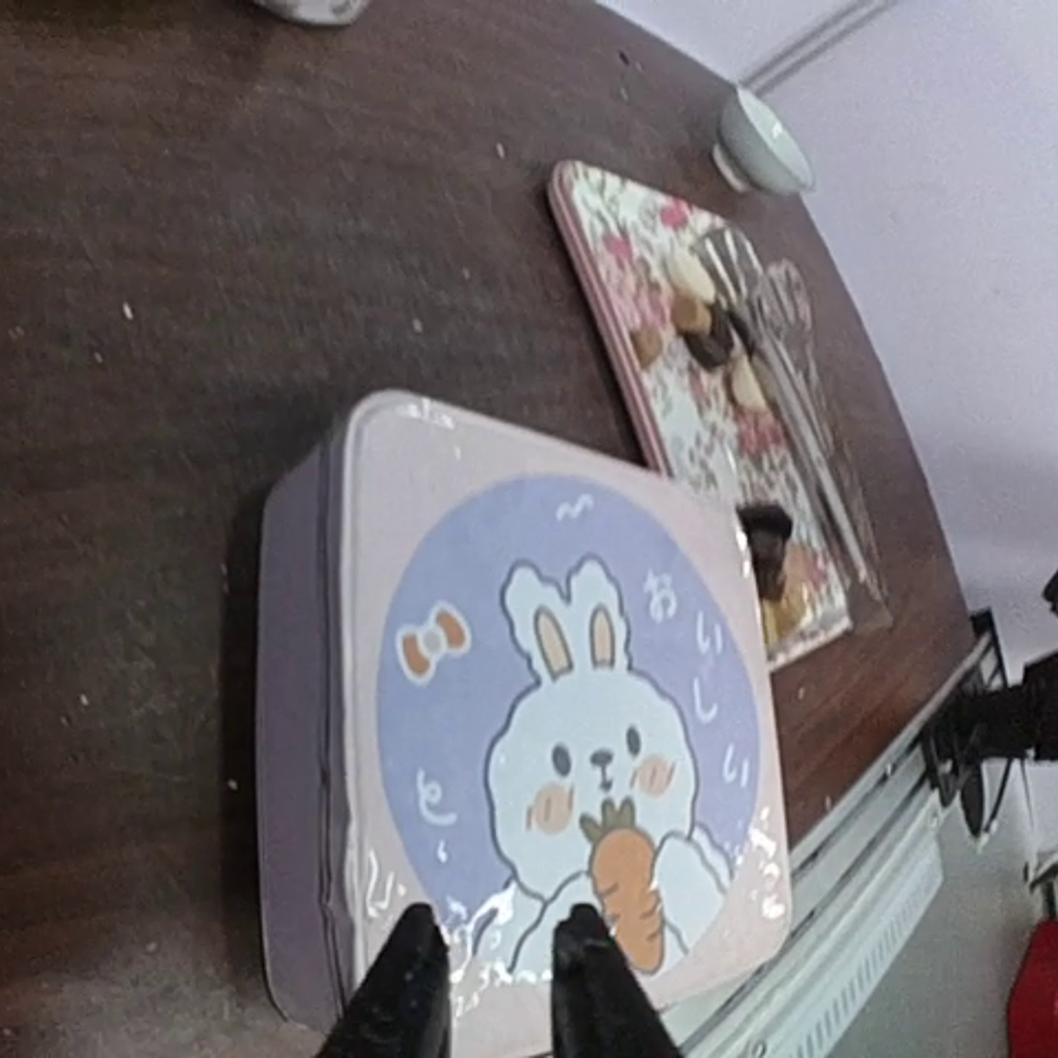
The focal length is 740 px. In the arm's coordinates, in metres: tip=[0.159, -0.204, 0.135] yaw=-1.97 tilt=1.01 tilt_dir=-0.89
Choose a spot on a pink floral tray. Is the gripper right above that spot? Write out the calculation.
Pink floral tray: at (735, 452)
Where the gripper would land: (223, 883)
Gap right in the image ≈ 0.259 m
Gap up in the image ≈ 0.233 m
Image right, in the arm's axes = (cos(yaw), sin(yaw)) = (cos(-1.97), sin(-1.97)) = (-0.389, -0.921)
Image up, in the arm's axes = (-sin(yaw), cos(yaw)) = (0.921, -0.389)
Move = gap right × image right + gap up × image up = 0.259 × (-0.389, -0.921) + 0.233 × (0.921, -0.389) = (0.114, -0.329) m
New position = tip + move = (0.159, -0.204) + (0.114, -0.329) = (0.273, -0.533) m
Distance to move = √(0.114² + (-0.329)²) = 0.348 m
Lined up (within 0.02 m)? 0.348 ≥ 0.02, so no
